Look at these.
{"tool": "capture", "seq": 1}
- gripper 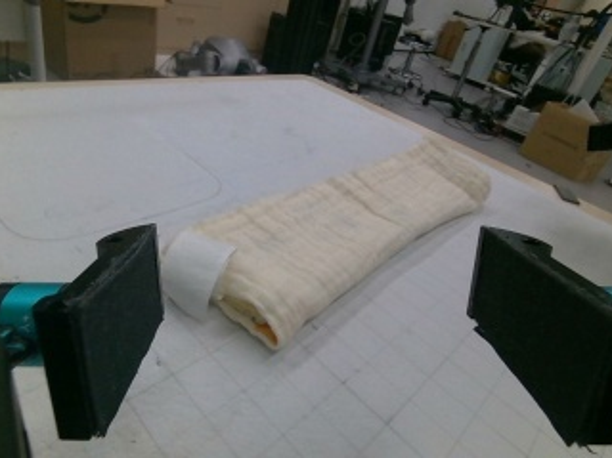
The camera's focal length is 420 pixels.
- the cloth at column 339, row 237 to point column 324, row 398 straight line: 4.0 inches
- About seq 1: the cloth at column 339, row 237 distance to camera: 10.0 inches
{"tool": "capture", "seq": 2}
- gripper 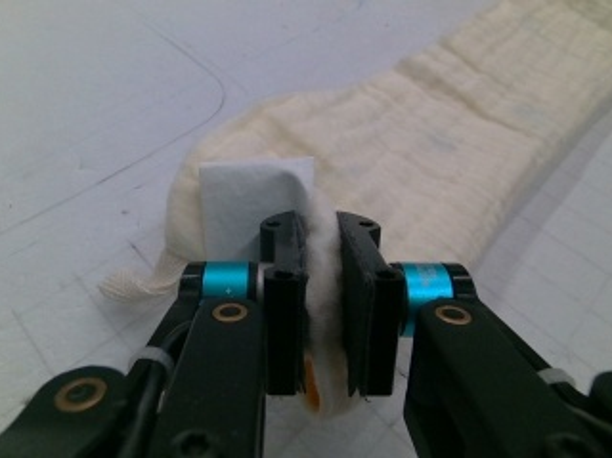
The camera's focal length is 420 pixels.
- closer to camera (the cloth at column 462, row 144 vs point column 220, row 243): point column 220, row 243
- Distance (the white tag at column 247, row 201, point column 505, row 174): 4.1 inches
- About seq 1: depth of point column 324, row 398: 7.1 inches
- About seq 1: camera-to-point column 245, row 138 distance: 15.4 inches
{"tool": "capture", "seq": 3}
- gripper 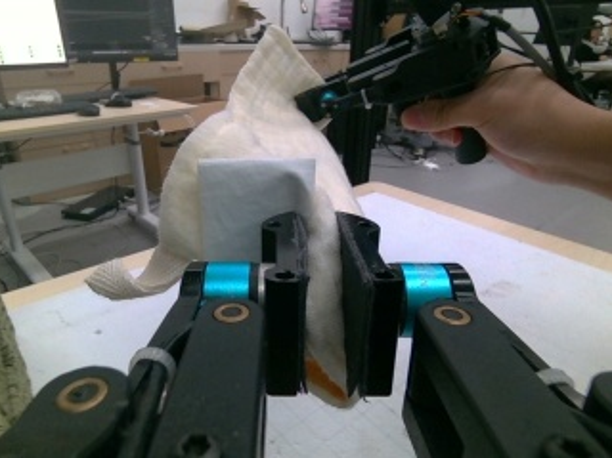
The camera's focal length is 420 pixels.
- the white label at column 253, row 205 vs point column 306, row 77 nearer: the white label at column 253, row 205
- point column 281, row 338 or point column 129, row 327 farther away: point column 129, row 327
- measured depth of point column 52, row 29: 56.1 inches
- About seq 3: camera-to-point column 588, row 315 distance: 17.3 inches
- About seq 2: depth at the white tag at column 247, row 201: 4.6 inches
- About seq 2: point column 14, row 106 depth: 6.6 inches
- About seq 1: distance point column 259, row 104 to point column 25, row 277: 13.9 inches
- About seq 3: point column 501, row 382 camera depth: 2.4 inches
